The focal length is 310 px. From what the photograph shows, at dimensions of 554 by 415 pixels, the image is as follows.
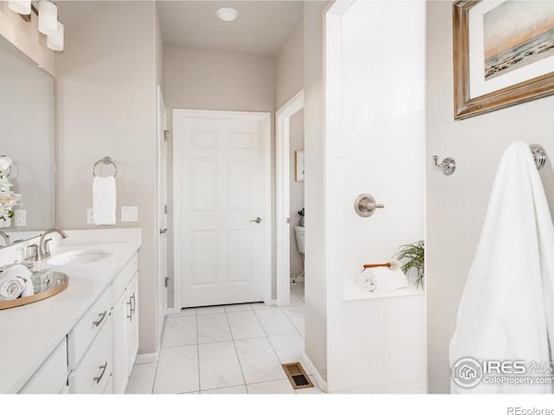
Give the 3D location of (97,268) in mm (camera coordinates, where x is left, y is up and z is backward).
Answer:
(848, -290, -1446)

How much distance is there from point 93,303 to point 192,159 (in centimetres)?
222

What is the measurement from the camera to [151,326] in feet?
7.29

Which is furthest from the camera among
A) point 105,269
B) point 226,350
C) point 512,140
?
point 226,350

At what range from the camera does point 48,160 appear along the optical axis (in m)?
1.98

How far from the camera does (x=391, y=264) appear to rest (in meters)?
2.05

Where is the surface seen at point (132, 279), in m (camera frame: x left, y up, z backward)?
(0.94, -0.47, -1.99)

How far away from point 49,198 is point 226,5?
1.93 m

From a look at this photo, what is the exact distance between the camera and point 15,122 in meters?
1.62

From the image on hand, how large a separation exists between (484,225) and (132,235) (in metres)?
2.12

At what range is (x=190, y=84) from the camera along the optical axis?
10.2 ft

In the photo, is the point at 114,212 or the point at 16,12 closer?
the point at 16,12

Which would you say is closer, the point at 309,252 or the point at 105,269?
the point at 105,269

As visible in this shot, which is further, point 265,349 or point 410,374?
point 265,349

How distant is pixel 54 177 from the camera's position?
6.75 feet

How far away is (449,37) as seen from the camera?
868mm

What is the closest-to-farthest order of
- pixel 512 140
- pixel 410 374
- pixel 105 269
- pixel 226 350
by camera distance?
pixel 512 140 < pixel 105 269 < pixel 410 374 < pixel 226 350

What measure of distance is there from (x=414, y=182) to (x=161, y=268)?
212 centimetres

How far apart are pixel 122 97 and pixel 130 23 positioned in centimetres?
52

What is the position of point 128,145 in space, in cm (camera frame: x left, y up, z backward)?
(106, 44, -219)

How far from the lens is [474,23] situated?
795 millimetres

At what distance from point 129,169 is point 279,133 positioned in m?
1.58

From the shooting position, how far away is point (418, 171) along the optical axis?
85.3 inches
